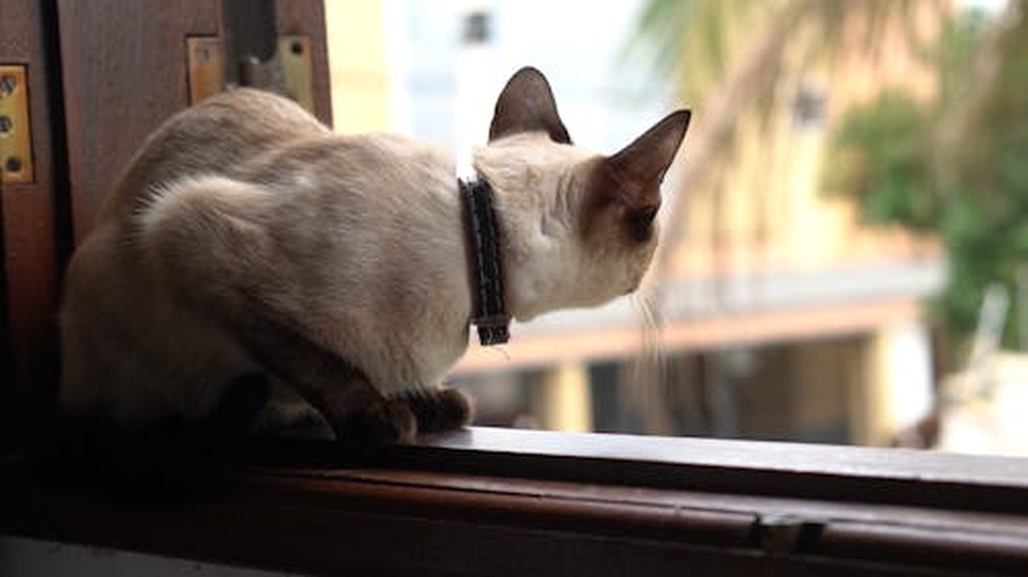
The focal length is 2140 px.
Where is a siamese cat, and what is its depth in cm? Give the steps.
Location: (338, 265)
Edge pixels: (60, 327), (658, 191)
Size in the image = sqrt((658 - 60)**2 + (327 - 191)**2) = 613 px
Real size ~ 32.0 cm
Distance from the camera = focal length * real size / size in the image = 2140 * 32.0 / 613 = 111.7 cm
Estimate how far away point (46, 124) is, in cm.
118.8
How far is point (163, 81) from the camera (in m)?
1.209
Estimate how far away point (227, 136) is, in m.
1.166
